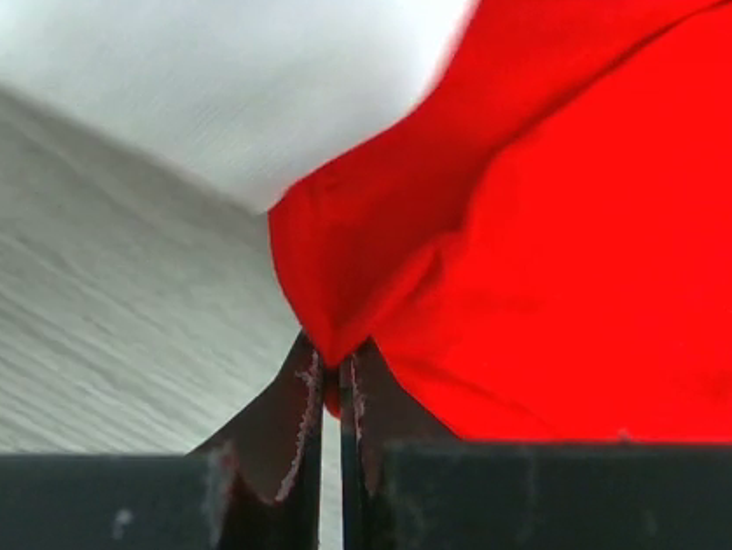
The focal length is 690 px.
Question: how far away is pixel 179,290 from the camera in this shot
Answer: 6.9 in

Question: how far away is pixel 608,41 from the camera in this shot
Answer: 6.6 in

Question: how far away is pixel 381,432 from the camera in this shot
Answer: 3.5 in

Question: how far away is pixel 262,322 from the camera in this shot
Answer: 7.3 in

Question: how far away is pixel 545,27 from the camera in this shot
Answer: 6.4 in

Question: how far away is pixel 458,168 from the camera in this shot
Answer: 6.5 in

